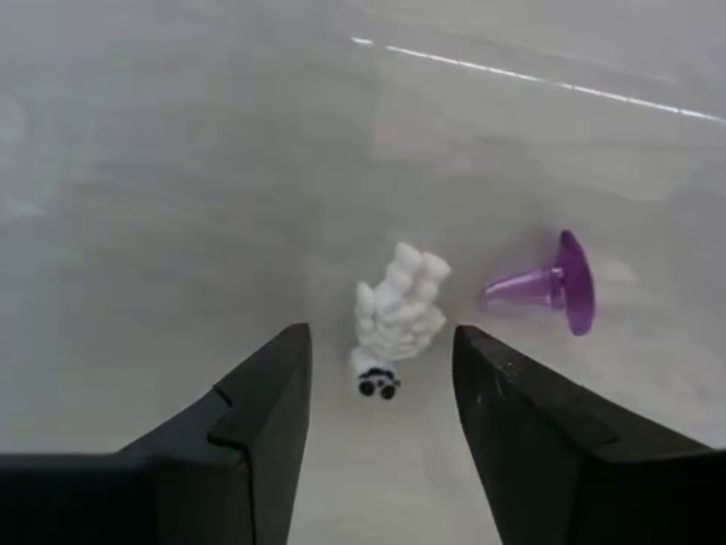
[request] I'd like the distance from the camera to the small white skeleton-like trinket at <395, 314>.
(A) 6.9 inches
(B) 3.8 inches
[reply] B
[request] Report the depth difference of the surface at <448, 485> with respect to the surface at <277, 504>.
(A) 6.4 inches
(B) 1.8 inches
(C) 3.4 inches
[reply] B
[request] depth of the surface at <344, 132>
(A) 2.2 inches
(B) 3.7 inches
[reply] B
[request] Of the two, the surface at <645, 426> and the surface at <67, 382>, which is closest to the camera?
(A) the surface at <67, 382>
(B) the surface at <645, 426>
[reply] B
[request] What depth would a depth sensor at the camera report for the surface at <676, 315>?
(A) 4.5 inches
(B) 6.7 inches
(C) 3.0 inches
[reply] A
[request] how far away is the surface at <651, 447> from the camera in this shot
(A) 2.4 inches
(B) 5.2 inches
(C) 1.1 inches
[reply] A
